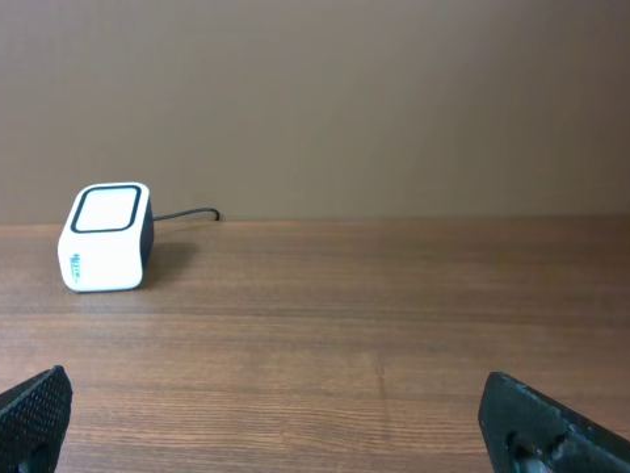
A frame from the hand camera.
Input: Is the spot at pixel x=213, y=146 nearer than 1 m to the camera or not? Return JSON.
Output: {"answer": true}
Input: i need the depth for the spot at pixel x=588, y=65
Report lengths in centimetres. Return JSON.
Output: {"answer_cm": 55.6}
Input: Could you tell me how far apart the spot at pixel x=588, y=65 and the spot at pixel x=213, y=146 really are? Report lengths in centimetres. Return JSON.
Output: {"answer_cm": 48.8}
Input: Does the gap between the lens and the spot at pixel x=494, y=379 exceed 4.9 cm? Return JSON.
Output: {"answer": true}
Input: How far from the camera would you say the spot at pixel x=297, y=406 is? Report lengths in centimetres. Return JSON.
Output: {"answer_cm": 32.2}
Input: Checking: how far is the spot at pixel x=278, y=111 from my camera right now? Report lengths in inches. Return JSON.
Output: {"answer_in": 22.2}
